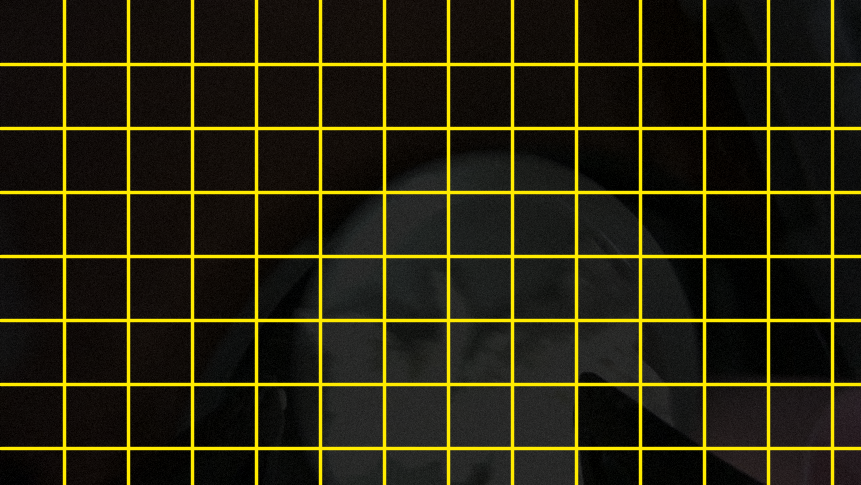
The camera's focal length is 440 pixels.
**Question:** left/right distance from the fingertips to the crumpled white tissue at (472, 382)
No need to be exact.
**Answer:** 0.02 metres to the right

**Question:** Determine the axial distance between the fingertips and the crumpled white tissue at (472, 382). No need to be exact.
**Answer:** 0.08 metres

